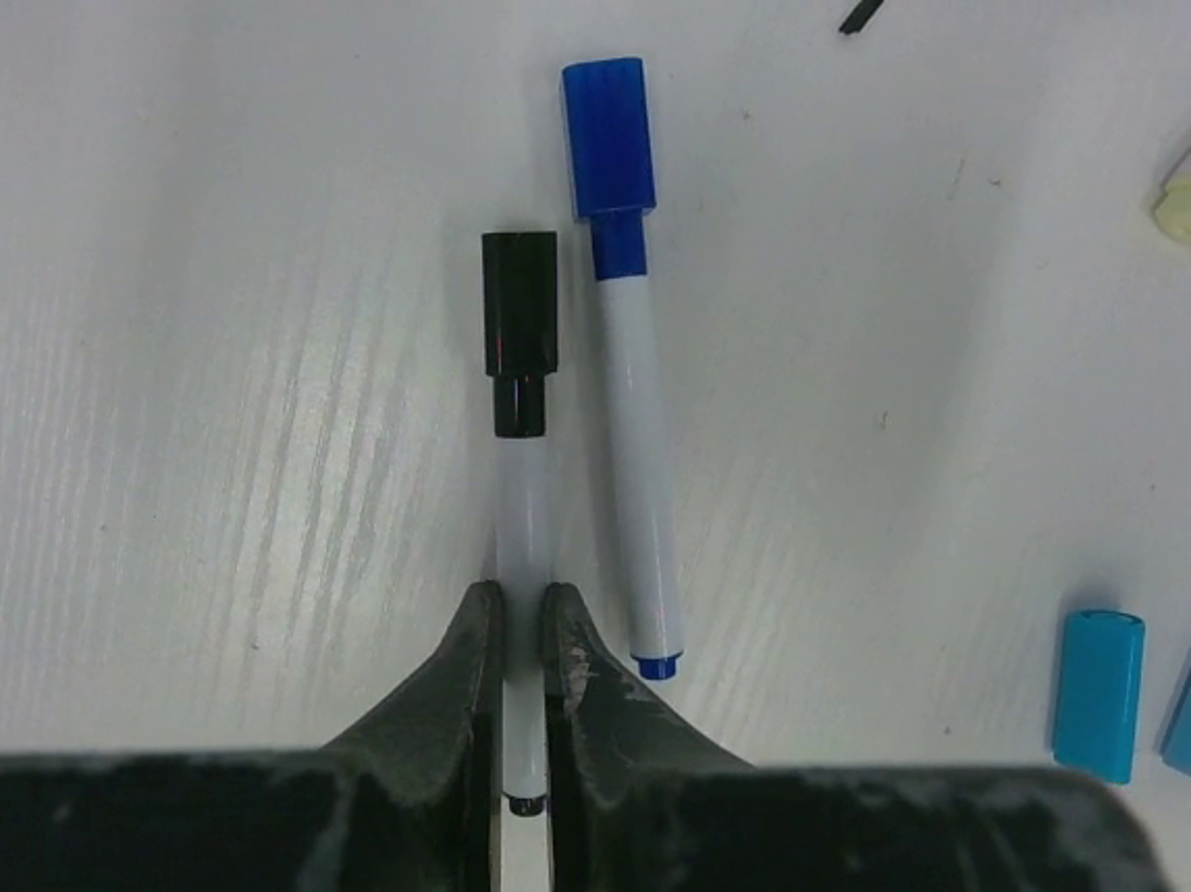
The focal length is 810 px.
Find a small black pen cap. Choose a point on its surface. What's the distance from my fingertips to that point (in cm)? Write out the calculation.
Where the fingertips would meet: pixel (525, 602), depth ≈ 14.9 cm
Small black pen cap: pixel (518, 258), depth ≈ 12.9 cm
Forward = object depth - fingertip depth = 12.9 - 14.9 = -2.0 cm
Right of the fingertips ≈ -0.1 cm
Down from the fingertips ≈ -5.7 cm
Total distance = sqrt(forward^2 + right^2 + down^2) = sqrt((-2.0)^2 + (-0.1)^2 + (-5.7)^2) = 6.0 cm
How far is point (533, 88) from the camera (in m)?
0.136
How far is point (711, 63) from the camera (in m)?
0.136
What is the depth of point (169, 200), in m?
0.137
